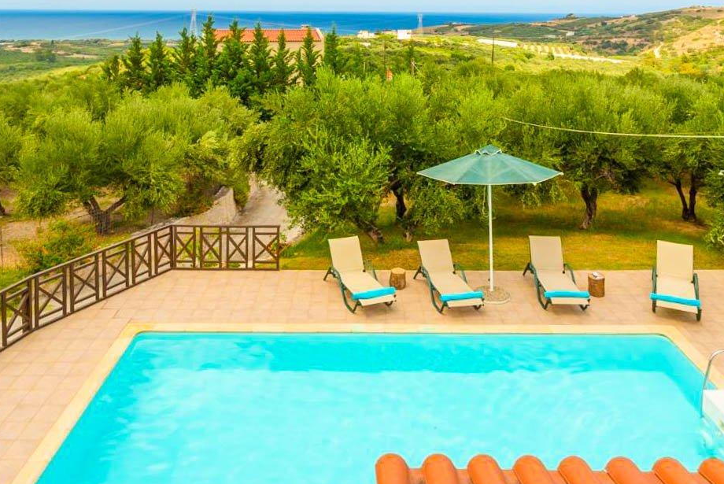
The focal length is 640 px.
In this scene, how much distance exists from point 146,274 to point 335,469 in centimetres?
643

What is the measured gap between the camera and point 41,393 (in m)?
8.01

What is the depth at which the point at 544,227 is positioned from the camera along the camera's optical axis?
17.5m

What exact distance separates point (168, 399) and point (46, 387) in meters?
1.43

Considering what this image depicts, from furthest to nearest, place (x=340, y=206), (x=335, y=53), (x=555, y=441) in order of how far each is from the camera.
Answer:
(x=335, y=53) → (x=340, y=206) → (x=555, y=441)

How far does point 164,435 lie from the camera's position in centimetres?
783

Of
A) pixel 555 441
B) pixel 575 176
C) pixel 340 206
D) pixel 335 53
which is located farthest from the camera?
pixel 335 53

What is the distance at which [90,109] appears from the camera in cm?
2931

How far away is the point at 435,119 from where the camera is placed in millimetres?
16503

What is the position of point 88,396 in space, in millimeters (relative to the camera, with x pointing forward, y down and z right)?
(7917, 1793, -3213)

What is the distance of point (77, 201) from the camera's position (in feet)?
65.9

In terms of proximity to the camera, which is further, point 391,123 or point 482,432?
point 391,123

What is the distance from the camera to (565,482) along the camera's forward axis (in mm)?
3821

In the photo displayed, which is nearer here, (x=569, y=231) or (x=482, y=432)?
(x=482, y=432)

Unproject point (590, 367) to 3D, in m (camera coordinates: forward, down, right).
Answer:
(9.27, 1.78, 3.27)

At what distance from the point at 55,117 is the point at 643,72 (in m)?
26.6

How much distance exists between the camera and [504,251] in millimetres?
14881

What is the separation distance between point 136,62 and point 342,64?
14.0 m

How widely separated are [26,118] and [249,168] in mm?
18365

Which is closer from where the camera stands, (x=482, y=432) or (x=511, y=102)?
(x=482, y=432)

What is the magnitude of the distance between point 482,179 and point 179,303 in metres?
5.47

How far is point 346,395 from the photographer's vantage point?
8722mm

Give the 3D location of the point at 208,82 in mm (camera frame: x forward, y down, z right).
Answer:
(36670, -9200, -8802)
